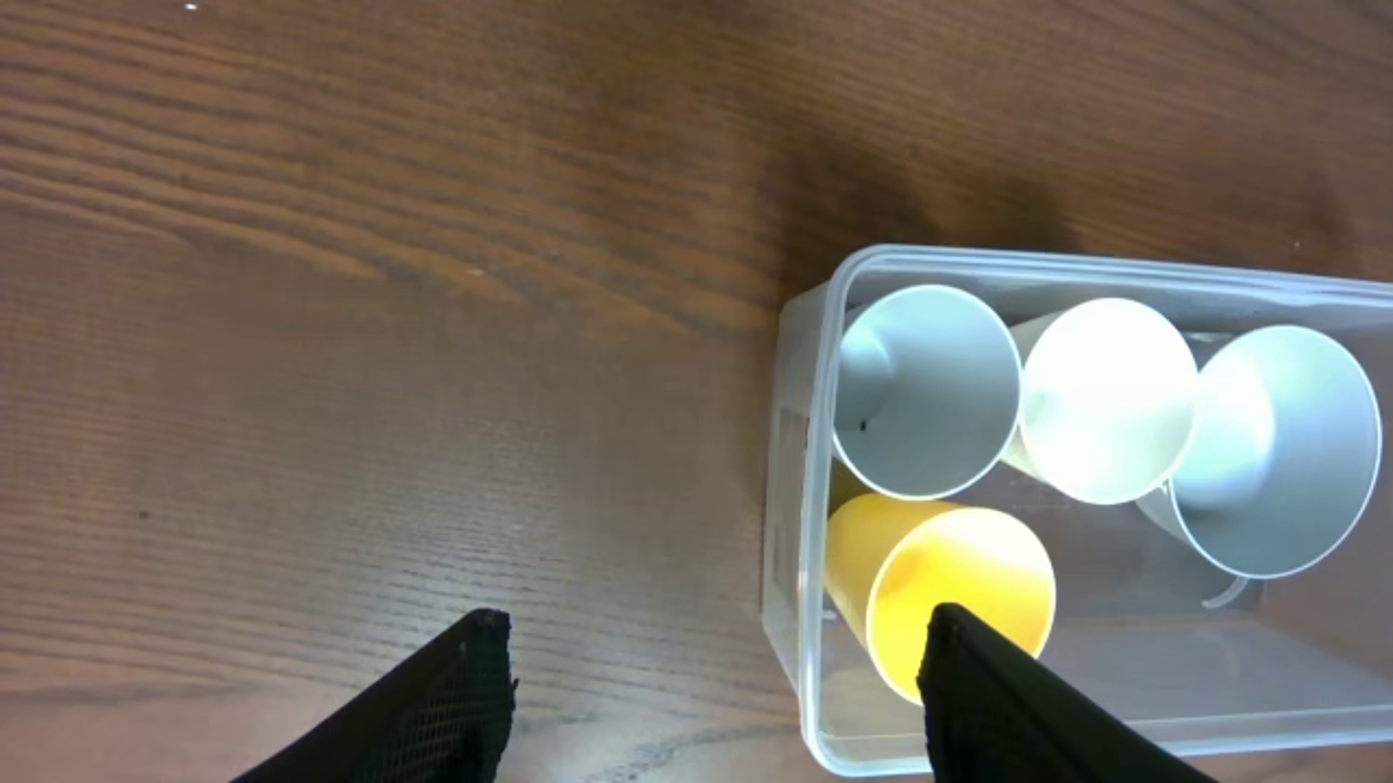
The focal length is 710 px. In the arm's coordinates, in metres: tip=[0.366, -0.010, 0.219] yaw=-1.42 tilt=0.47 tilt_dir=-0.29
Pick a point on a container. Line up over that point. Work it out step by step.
Container: pixel (1241, 670)
Where the gripper would land: (595, 446)
Gap right in the image ≈ 0.326 m
Gap up in the image ≈ -0.118 m
Image right, in the arm's axes = (cos(yaw), sin(yaw)) = (cos(-1.42), sin(-1.42)) = (0.150, -0.989)
Image up, in the arm's axes = (-sin(yaw), cos(yaw)) = (0.989, 0.150)
Move = gap right × image right + gap up × image up = 0.326 × (0.150, -0.989) + (-0.118) × (0.989, 0.150) = (-0.068, -0.340) m
New position = tip + move = (0.366, -0.010) + (-0.068, -0.340) = (0.298, -0.350) m
Distance to move = √((-0.068)² + (-0.340)²) = 0.347 m
Already lined up (within 0.02 m)? 0.347 ≥ 0.02, so no
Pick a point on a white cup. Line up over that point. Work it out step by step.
White cup: pixel (1111, 377)
Where the gripper would land: (595, 446)
Gap right in the image ≈ 0.198 m
Gap up in the image ≈ 0.034 m
Image right, in the arm's axes = (cos(yaw), sin(yaw)) = (cos(-1.42), sin(-1.42)) = (0.150, -0.989)
Image up, in the arm's axes = (-sin(yaw), cos(yaw)) = (0.989, 0.150)
Move = gap right × image right + gap up × image up = 0.198 × (0.150, -0.989) + 0.034 × (0.989, 0.150) = (0.063, -0.191) m
New position = tip + move = (0.366, -0.010) + (0.063, -0.191) = (0.429, -0.201) m
Distance to move = √(0.063² + (-0.191)²) = 0.201 m
Already lined up (within 0.02 m)? 0.201 ≥ 0.02, so no
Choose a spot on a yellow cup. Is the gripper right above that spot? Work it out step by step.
Yellow cup: pixel (937, 562)
Where the gripper would land: (595, 446)
Gap right in the image ≈ 0.149 m
Gap up in the image ≈ -0.051 m
Image right, in the arm's axes = (cos(yaw), sin(yaw)) = (cos(-1.42), sin(-1.42)) = (0.150, -0.989)
Image up, in the arm's axes = (-sin(yaw), cos(yaw)) = (0.989, 0.150)
Move = gap right × image right + gap up × image up = 0.149 × (0.150, -0.989) + (-0.051) × (0.989, 0.150) = (-0.028, -0.155) m
New position = tip + move = (0.366, -0.010) + (-0.028, -0.155) = (0.338, -0.165) m
Distance to move = √((-0.028)² + (-0.155)²) = 0.158 m
Lined up (within 0.02 m)? 0.158 ≥ 0.02, so no
